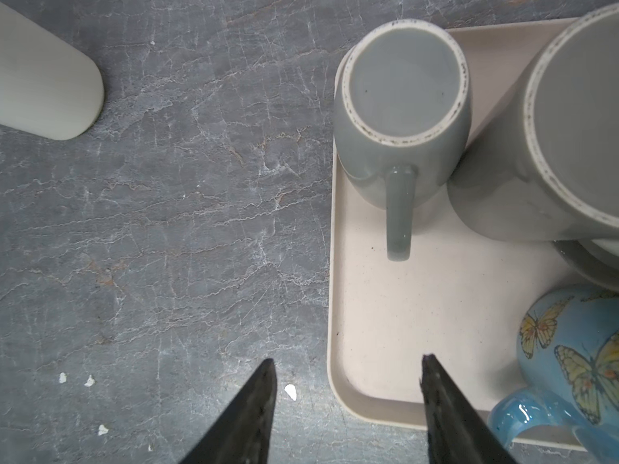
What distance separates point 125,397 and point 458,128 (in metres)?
0.33

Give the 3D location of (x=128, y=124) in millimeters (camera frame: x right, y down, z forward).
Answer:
(-170, -97, 284)

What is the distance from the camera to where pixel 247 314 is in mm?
241

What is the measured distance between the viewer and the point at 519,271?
177mm

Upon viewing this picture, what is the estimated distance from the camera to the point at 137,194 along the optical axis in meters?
0.28

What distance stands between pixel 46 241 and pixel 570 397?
428mm

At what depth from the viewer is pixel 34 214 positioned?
1.023ft

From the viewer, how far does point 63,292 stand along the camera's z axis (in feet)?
0.98

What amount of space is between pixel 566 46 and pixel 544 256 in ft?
0.47

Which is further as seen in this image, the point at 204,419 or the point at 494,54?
the point at 204,419

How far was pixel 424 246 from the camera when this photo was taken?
7.75 inches

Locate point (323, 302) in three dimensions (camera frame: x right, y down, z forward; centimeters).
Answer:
(1.4, 5.2, 22.2)

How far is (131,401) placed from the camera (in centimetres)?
27.1

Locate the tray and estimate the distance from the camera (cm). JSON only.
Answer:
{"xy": [412, 321], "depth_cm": 19.9}

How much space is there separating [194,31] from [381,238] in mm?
251

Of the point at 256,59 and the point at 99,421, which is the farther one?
the point at 99,421

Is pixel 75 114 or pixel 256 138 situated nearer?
pixel 256 138

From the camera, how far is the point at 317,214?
0.23 metres
